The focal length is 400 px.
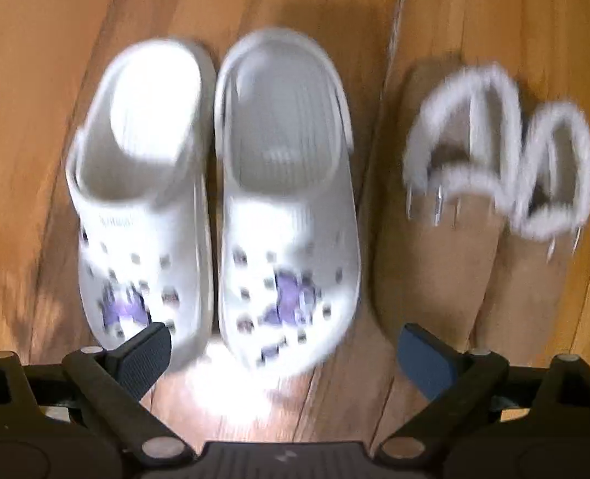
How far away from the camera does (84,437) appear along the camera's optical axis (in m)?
0.057

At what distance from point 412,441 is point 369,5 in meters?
0.342

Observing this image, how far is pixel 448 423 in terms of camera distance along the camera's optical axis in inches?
2.61

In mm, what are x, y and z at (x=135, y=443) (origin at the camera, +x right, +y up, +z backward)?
(-27, -34, -59)

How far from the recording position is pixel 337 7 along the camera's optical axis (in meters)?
0.306

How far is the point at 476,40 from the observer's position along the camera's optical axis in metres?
0.310

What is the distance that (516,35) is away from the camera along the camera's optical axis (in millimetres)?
311

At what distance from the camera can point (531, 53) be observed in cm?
31.3

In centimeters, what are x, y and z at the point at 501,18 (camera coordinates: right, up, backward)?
(19.6, 20.6, -31.0)

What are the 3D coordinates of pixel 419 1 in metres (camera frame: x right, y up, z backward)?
(0.111, 0.209, -0.307)

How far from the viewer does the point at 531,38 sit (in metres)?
0.312

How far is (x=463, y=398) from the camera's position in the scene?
0.074 metres

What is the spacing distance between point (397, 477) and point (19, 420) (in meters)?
0.066

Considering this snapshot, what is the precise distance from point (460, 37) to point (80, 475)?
382 mm

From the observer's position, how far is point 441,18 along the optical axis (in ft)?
1.012
